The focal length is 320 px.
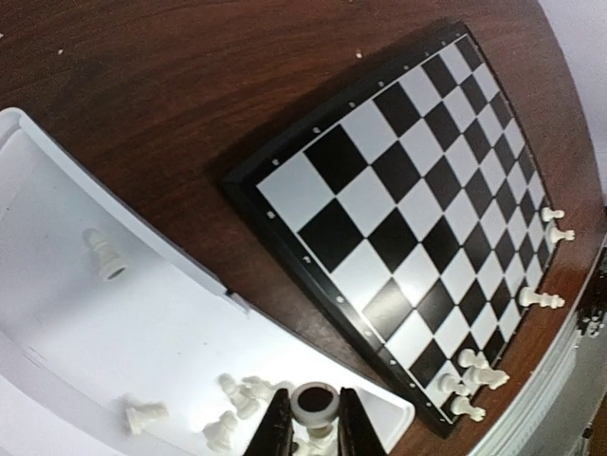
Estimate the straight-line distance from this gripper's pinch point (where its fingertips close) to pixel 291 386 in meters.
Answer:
0.10

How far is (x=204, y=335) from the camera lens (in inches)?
6.41

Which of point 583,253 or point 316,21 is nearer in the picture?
point 316,21

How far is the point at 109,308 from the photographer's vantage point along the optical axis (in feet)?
0.46

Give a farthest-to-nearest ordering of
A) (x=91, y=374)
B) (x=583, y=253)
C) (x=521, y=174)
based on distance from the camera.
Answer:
(x=583, y=253), (x=521, y=174), (x=91, y=374)

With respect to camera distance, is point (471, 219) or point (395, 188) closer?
point (395, 188)

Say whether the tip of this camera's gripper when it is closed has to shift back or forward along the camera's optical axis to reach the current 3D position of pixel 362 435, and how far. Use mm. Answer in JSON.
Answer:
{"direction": "back", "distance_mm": 27}

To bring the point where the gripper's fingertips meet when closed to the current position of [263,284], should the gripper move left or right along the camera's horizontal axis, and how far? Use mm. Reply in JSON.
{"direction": "left", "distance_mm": 29}

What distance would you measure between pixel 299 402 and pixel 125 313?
0.11 m

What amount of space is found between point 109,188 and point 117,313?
0.07 metres

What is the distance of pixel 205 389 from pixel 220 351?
0.084 ft

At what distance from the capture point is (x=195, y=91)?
16.2 centimetres

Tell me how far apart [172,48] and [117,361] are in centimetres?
18.0

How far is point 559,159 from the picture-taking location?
34.8 centimetres

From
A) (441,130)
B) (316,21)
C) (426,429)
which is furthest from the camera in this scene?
(426,429)

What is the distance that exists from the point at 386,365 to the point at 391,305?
42 millimetres

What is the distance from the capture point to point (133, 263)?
0.15m

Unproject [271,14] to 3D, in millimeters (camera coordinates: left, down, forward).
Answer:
(27, -149, 178)

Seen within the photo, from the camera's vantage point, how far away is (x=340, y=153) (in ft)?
0.60

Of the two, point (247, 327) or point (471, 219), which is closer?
point (247, 327)

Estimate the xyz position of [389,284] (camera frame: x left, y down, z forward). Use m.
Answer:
(-0.049, 0.030, 0.198)

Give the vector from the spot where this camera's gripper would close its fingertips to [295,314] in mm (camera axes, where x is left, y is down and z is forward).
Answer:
(11, -6, 96)

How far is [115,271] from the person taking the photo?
13.4 cm

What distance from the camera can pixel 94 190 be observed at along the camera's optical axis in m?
0.11

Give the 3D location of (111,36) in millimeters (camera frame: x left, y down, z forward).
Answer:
(119, -118, 137)

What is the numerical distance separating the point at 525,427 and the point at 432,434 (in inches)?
9.05

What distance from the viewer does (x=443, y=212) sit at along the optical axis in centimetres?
21.8
